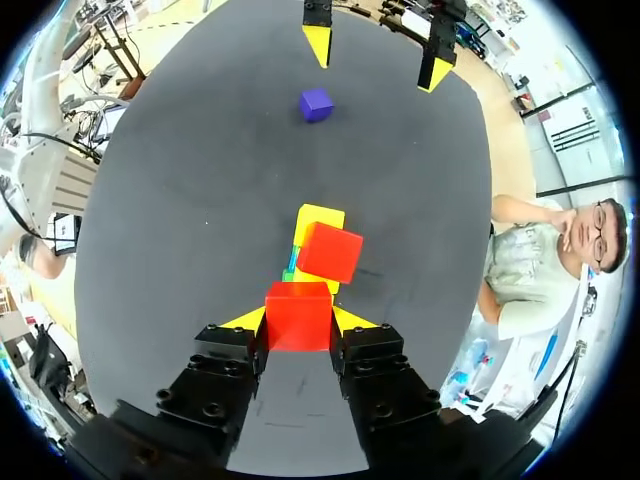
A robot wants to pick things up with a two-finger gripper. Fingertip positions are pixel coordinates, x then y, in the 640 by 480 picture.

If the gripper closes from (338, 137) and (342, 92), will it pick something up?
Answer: No

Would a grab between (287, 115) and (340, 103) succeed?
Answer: Yes

